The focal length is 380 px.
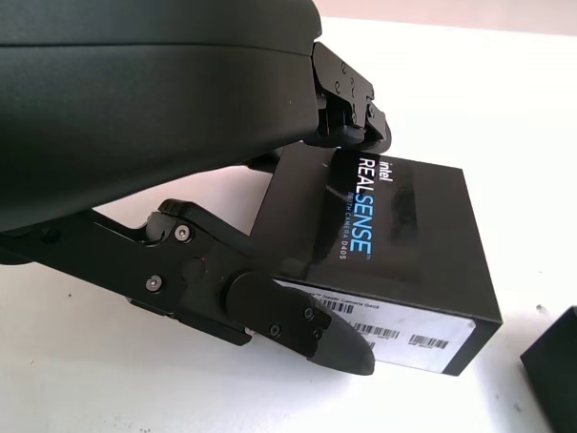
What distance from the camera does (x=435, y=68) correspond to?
296 millimetres

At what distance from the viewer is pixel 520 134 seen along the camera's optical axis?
24.5 centimetres

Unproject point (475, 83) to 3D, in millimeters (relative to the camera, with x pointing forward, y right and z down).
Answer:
(283, 142, -101)

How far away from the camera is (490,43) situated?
12.75 inches

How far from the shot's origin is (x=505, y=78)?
0.942 ft

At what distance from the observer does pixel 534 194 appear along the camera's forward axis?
0.211 metres

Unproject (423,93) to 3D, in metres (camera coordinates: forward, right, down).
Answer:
(0.272, 0.099, -0.090)

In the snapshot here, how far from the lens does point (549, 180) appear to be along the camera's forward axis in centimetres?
21.7

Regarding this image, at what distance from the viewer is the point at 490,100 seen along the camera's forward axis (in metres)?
0.268

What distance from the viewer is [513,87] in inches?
11.00

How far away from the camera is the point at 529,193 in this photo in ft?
0.693
